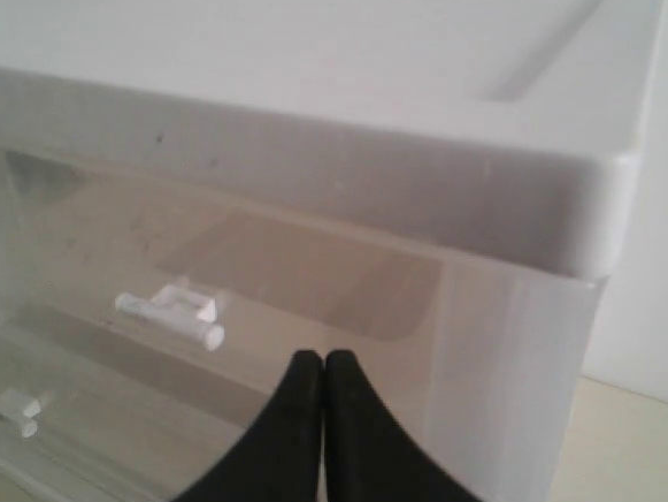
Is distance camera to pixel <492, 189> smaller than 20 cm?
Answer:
yes
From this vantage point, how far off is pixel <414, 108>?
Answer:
10.0 cm
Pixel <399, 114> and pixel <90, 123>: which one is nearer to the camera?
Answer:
pixel <399, 114>
